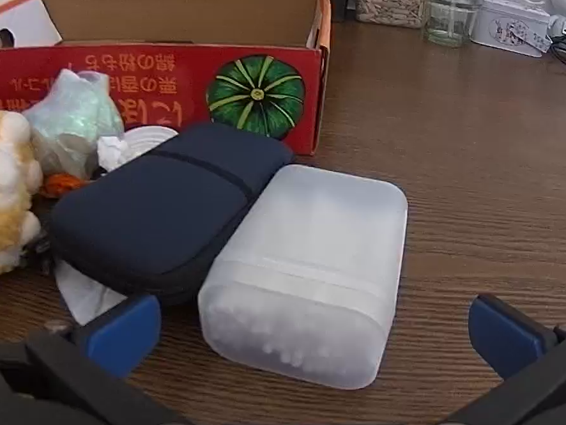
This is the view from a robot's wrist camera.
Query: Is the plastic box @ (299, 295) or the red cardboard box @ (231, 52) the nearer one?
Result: plastic box
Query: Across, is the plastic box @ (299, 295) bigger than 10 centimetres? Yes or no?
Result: No.
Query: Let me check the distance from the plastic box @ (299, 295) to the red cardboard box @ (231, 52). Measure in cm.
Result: 16.5
